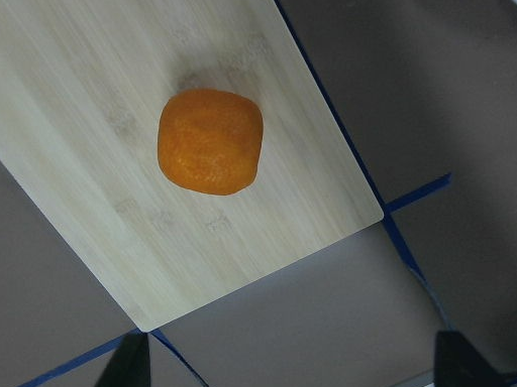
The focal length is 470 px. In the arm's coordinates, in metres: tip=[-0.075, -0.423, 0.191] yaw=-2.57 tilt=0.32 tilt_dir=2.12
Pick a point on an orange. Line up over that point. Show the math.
Orange: pixel (210, 134)
Where the gripper would land: (270, 151)
Offset right in the image ≈ -0.036 m
Offset up in the image ≈ 0.034 m
Image right, in the arm's axes = (cos(yaw), sin(yaw)) = (cos(-2.57), sin(-2.57)) = (-0.841, -0.541)
Image up, in the arm's axes = (-sin(yaw), cos(yaw)) = (0.541, -0.841)
Move = offset right * image right + offset up * image up = -0.036 * (-0.841, -0.541) + 0.034 * (0.541, -0.841) = (0.049, -0.009) m
New position = tip + move = (-0.075, -0.423) + (0.049, -0.009) = (-0.026, -0.432) m
Distance to move = sqrt(0.049^2 + (-0.009)^2) = 0.050 m
Lined up to begin with (within 0.02 m)? 0.050 >= 0.02, so no
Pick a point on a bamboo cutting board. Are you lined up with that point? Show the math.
Bamboo cutting board: pixel (64, 37)
Where the gripper would land: (270, 151)
Offset right in the image ≈ -0.131 m
Offset up in the image ≈ 0.079 m
Image right, in the arm's axes = (cos(yaw), sin(yaw)) = (cos(-2.57), sin(-2.57)) = (-0.841, -0.541)
Image up, in the arm's axes = (-sin(yaw), cos(yaw)) = (0.541, -0.841)
Move = offset right * image right + offset up * image up = -0.131 * (-0.841, -0.541) + 0.079 * (0.541, -0.841) = (0.153, 0.004) m
New position = tip + move = (-0.075, -0.423) + (0.153, 0.004) = (0.078, -0.419) m
Distance to move = sqrt(0.153^2 + 0.004^2) = 0.153 m
Lined up (within 0.02 m)? 0.153 >= 0.02, so no
